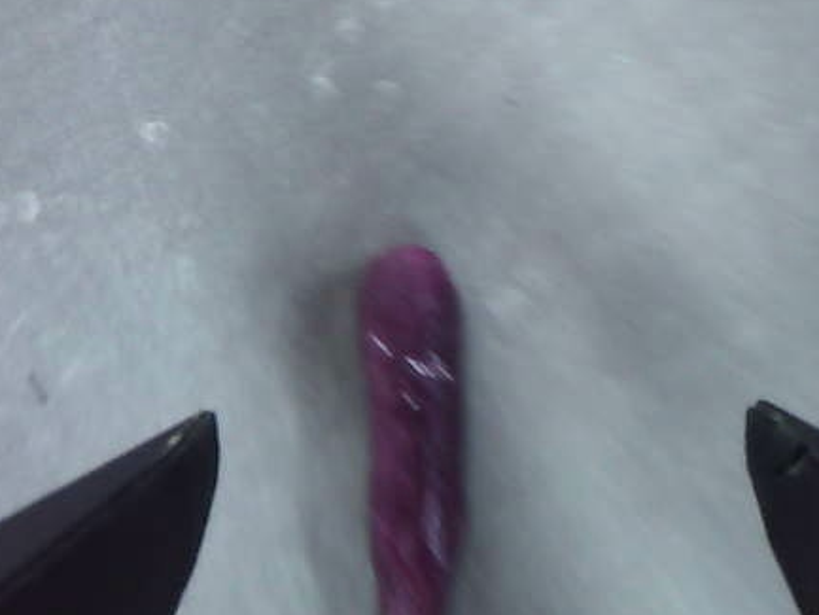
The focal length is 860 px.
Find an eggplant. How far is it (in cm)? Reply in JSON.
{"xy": [405, 301], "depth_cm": 31.9}
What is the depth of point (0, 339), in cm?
38.0
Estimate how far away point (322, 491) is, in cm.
33.7
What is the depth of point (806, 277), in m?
0.336
